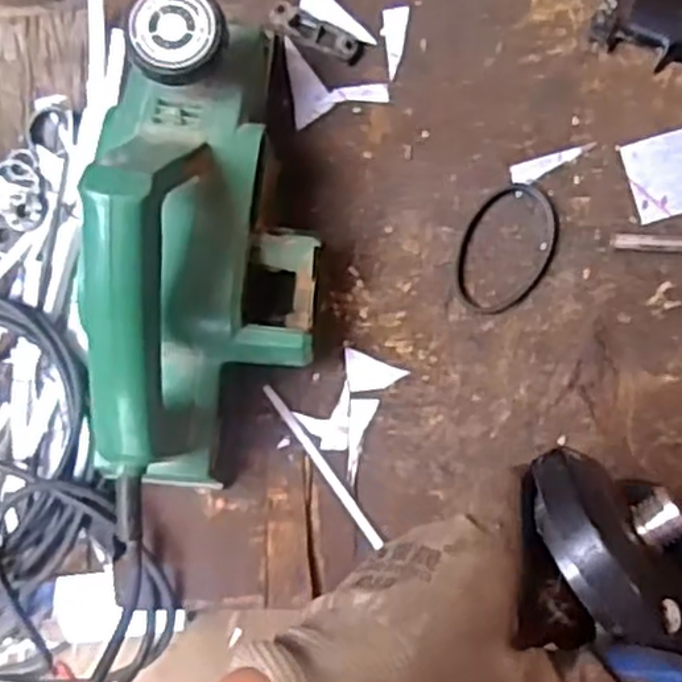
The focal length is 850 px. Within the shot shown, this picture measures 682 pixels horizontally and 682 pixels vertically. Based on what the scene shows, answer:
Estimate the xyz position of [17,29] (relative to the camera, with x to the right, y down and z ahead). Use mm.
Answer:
(-217, -210, 586)

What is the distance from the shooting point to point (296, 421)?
52.9 centimetres

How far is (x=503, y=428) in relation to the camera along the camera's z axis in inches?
20.05

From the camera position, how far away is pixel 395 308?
527 mm

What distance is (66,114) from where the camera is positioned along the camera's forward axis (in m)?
0.565

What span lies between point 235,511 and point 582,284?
0.257m

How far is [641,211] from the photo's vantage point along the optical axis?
0.509 metres

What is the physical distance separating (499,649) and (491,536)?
39 mm

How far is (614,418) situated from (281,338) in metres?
0.203

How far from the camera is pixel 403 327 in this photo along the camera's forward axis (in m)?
0.525

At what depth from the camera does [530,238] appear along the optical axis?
1.690 ft

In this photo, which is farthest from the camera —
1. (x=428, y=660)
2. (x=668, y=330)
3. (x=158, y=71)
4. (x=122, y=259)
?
(x=668, y=330)

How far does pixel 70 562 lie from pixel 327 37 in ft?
1.224

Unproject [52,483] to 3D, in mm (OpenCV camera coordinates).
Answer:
(-175, 87, 522)

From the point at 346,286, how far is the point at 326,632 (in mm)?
286

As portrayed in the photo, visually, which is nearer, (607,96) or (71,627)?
(607,96)

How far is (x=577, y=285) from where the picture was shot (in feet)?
1.678

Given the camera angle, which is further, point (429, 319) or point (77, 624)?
point (77, 624)

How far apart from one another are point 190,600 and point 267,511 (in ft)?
0.242

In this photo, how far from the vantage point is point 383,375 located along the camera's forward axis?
524mm

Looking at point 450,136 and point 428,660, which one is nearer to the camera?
point 428,660

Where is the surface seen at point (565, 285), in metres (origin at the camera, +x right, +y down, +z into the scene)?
(0.138, -0.034, 0.513)

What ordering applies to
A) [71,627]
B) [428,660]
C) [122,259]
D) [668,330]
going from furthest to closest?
[71,627], [668,330], [122,259], [428,660]
